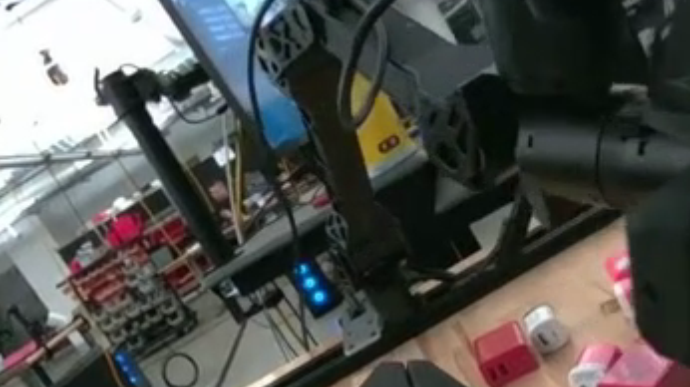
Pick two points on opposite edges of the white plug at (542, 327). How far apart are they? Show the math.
Real span ≈ 4.0 cm
Opposite edges: (530, 310), (558, 350)
Apparent span = √((558 - 530)² + (350 - 310)²) = 49 px
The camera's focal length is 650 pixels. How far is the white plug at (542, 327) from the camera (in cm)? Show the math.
Distance = focal length × real span / apparent span = 650 × 4.0 / 49 = 53.1 cm
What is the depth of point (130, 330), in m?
5.303
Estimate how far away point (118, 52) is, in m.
4.768
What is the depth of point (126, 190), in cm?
529.2
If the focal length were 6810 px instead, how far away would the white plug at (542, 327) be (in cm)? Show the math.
Distance = focal length × real span / apparent span = 6810 × 4.0 / 49 = 555.9 cm
